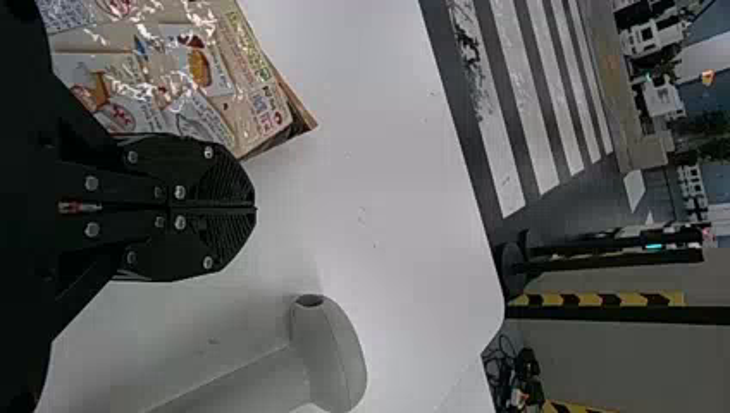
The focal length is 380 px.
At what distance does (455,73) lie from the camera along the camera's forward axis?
2.176m

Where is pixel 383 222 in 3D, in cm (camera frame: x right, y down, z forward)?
(1.2, 1.7, 36.5)

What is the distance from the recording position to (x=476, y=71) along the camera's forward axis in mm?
2391

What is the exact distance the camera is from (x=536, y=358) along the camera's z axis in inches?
85.36

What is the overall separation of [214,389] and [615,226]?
544.1 cm

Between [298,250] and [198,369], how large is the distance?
10.3cm

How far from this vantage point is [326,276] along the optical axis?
30.4cm

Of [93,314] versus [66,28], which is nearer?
[66,28]

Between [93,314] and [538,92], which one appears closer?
[93,314]

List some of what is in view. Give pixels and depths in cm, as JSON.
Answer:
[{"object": "bag", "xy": [190, 81], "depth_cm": 19.5}, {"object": "grey scanner", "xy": [331, 351], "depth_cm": 19.7}]

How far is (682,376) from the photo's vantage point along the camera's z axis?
1.711 m

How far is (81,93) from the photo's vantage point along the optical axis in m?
0.156

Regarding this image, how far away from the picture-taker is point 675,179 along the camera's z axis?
11256 millimetres

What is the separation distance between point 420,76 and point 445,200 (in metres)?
0.155

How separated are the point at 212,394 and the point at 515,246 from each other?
231.1cm

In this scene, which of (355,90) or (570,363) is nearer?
(355,90)

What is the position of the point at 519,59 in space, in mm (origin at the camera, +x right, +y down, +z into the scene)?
(1211, -1192, 3040)

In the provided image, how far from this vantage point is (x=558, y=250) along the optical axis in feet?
7.883
